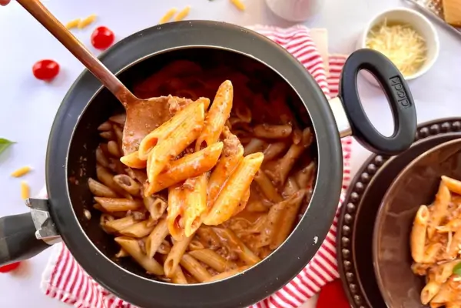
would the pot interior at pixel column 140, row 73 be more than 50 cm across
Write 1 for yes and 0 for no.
0
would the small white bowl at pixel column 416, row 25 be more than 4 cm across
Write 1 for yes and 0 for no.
1
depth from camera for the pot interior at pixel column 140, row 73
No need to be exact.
77 cm
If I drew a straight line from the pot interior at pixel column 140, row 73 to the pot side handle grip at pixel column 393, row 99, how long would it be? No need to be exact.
22 cm
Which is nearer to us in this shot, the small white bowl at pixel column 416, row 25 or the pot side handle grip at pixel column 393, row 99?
the pot side handle grip
